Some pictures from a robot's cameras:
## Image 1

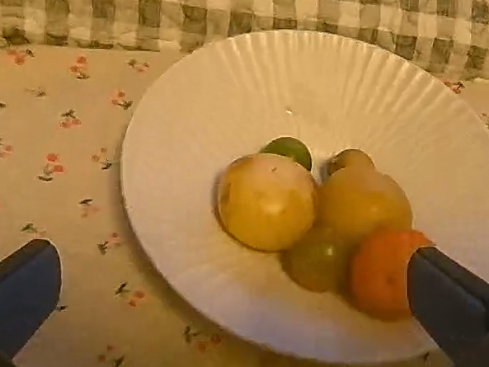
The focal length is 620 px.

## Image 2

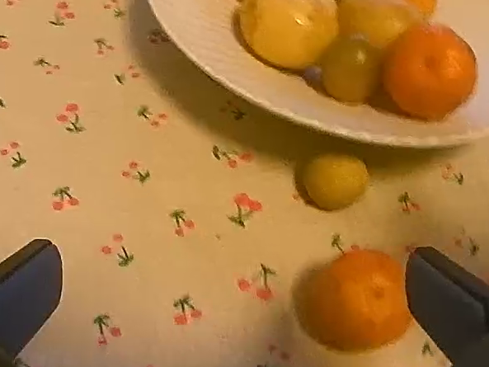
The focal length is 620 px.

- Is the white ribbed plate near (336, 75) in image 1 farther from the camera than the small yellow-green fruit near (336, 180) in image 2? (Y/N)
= Y.
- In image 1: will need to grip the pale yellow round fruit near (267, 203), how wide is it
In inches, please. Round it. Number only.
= 2
